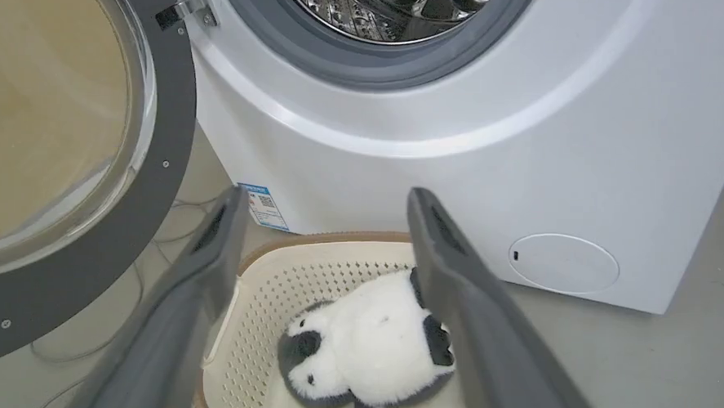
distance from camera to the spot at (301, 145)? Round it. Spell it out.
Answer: Fifty-two centimetres
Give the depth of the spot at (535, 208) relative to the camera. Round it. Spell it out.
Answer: Forty-five centimetres
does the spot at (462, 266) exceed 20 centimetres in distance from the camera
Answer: No
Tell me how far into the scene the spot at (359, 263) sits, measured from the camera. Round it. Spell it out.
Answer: Fifty-three centimetres
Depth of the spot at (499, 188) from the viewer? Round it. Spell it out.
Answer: Forty-five centimetres
